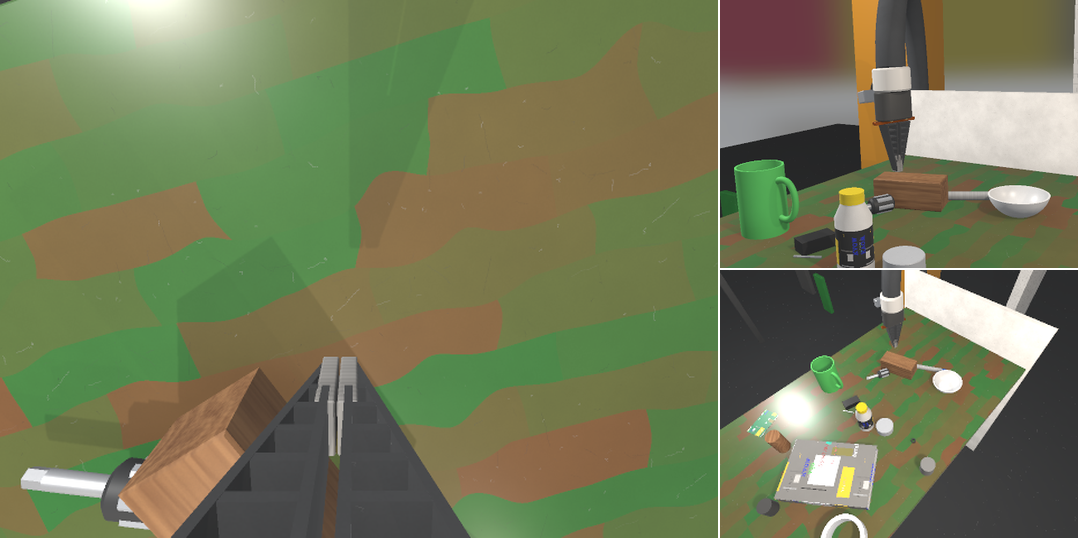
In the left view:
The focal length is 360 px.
The block at (209, 457) sits 13.4cm from the camera.
In the real scene, the block at (209, 457) and the surface at (171, 111) are separated by 14.1cm, point to point.
The scene depth at the surface at (493, 263) is 17.1cm.
The scene depth at the surface at (65, 264) is 16.9cm.
From the surface at (447, 64) to the surface at (90, 105) it is 15.2cm.
Of the surface at (444, 313) and the surface at (447, 64), nearest the camera position is the surface at (447, 64).
